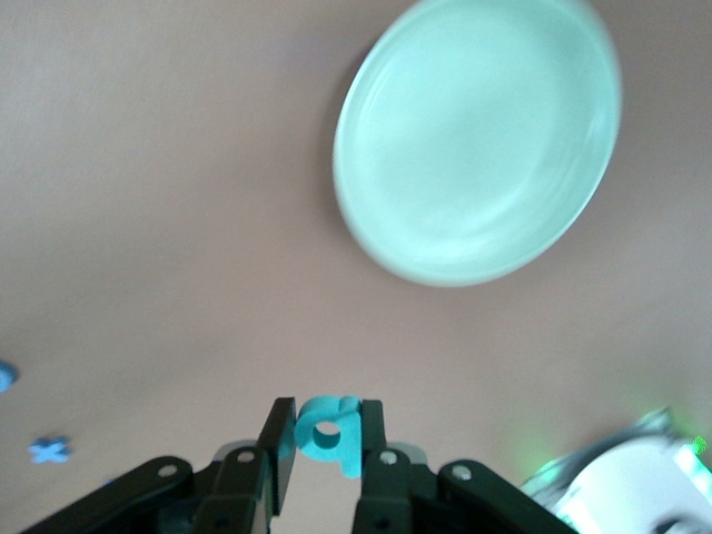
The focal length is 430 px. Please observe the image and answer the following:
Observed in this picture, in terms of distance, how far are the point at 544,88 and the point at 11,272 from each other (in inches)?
15.36

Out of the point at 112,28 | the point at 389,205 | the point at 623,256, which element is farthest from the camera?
the point at 623,256

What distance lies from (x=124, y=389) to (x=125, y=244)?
0.139m

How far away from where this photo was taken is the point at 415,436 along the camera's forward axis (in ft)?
1.501

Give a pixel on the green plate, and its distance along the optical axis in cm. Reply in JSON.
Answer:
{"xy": [478, 139], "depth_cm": 30.5}

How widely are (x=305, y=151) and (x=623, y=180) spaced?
257mm

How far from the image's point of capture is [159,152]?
276 mm

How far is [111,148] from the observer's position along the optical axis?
0.886ft

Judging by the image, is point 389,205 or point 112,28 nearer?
point 112,28

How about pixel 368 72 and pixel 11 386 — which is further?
pixel 11 386

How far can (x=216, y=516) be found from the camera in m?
0.089

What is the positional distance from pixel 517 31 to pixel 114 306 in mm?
342

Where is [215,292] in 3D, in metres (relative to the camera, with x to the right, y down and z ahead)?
(-0.111, 0.018, 0.332)

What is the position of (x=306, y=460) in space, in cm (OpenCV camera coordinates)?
(-5.4, 20.0, 44.7)

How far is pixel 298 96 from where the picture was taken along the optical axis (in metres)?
0.274

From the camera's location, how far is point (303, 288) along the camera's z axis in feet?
1.131

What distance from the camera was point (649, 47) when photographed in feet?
0.974

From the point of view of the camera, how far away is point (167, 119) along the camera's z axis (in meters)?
0.267
